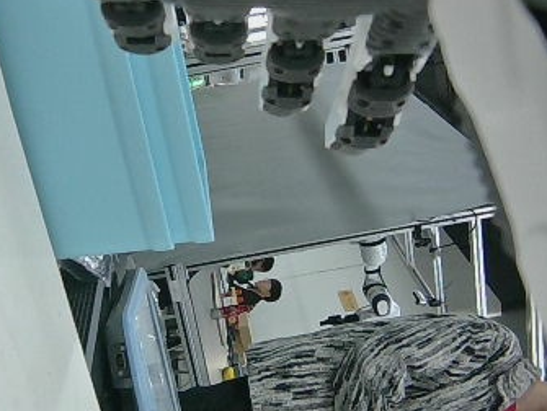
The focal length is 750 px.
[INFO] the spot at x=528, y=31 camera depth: 10.7 cm
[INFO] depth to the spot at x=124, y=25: 18.4 cm
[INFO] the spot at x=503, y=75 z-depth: 11.2 cm
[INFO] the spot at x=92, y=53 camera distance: 52.8 cm
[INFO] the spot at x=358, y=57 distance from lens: 23.3 cm
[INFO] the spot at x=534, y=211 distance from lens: 13.5 cm
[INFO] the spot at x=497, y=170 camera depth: 12.7 cm
